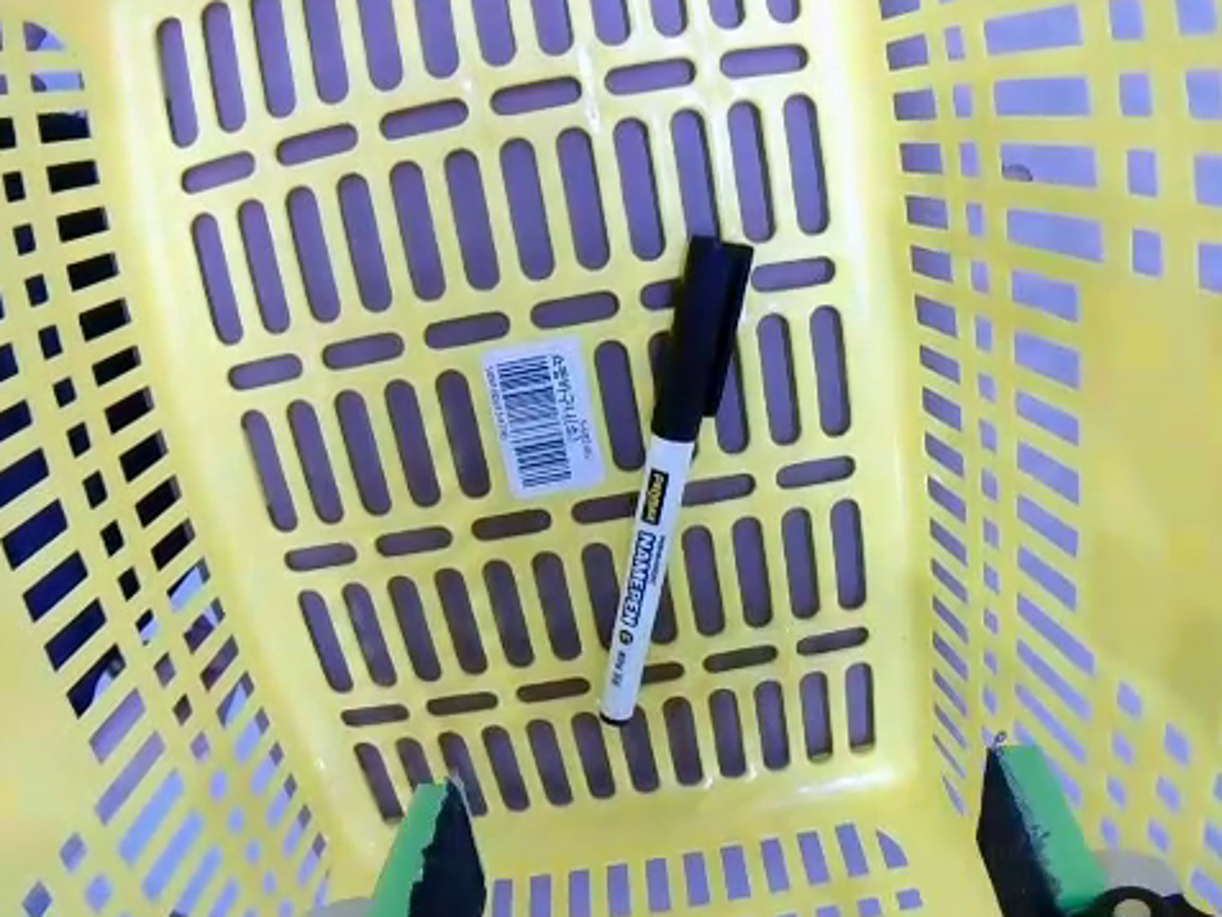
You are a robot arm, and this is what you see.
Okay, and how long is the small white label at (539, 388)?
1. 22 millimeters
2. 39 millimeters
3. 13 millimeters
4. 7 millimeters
2
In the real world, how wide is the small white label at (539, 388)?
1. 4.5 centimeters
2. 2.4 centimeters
2
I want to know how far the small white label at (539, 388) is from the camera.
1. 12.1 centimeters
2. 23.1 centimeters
2
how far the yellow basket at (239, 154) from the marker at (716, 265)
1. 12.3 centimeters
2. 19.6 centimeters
1
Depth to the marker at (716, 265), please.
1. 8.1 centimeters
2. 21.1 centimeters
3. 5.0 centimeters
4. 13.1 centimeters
2
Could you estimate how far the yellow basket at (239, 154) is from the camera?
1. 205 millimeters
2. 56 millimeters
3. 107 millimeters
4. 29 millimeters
1
